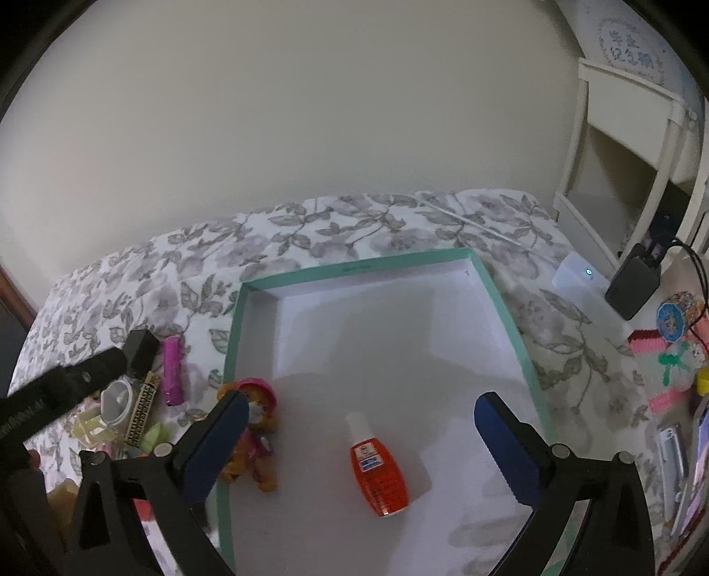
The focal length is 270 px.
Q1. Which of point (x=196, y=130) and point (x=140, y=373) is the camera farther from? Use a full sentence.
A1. Given point (x=196, y=130) and point (x=140, y=373), the farther one from the lens is point (x=196, y=130).

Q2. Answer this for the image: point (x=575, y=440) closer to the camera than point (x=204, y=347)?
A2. Yes

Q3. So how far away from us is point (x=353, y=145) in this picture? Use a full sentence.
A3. Point (x=353, y=145) has a depth from the camera of 336 mm.

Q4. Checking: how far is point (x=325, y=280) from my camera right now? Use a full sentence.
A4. Along the camera's viewing axis, point (x=325, y=280) is 257 mm out.

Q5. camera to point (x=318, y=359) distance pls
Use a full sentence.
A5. Point (x=318, y=359) has a depth from the camera of 221 mm.

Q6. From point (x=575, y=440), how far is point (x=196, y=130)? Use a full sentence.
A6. In the real scene, point (x=575, y=440) and point (x=196, y=130) are separated by 585 mm, point to point.

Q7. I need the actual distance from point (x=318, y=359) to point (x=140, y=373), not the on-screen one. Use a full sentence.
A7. Point (x=318, y=359) and point (x=140, y=373) are 197 mm apart.

